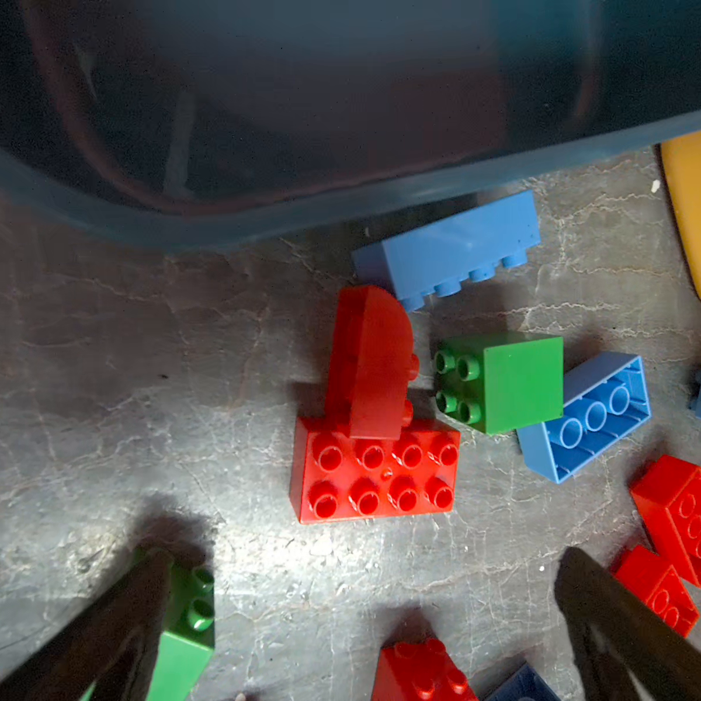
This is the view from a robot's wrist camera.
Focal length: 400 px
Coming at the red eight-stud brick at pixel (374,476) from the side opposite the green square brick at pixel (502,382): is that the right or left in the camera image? left
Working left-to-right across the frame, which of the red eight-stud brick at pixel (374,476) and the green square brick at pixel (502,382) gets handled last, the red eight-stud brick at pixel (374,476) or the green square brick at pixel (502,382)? the green square brick
